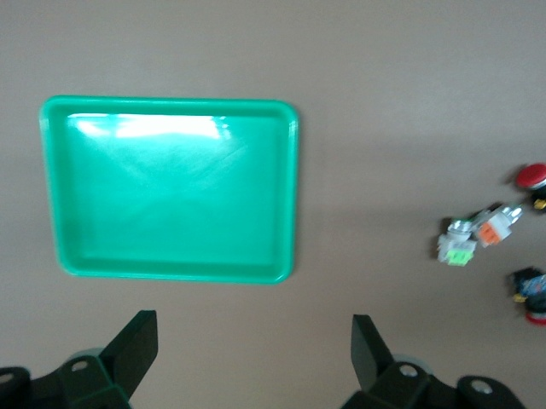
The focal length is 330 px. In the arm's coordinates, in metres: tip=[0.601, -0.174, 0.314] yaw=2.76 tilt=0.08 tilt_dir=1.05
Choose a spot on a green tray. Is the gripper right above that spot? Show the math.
Green tray: pixel (171, 189)
Where the gripper would land: (271, 214)
Gap right in the image ≈ -0.140 m
Gap up in the image ≈ 0.038 m
Image right, in the arm's axes = (cos(yaw), sin(yaw)) = (cos(2.76), sin(2.76)) = (-0.928, 0.372)
Image up, in the arm's axes = (-sin(yaw), cos(yaw)) = (-0.372, -0.928)
Move = gap right × image right + gap up × image up = -0.140 × (-0.928, 0.372) + 0.038 × (-0.372, -0.928) = (0.116, -0.087) m
New position = tip + move = (0.601, -0.174) + (0.116, -0.087) = (0.717, -0.261) m
Length of the move = √(0.116² + (-0.087)²) = 0.145 m
Lined up (within 0.02 m)? 0.145 ≥ 0.02, so no
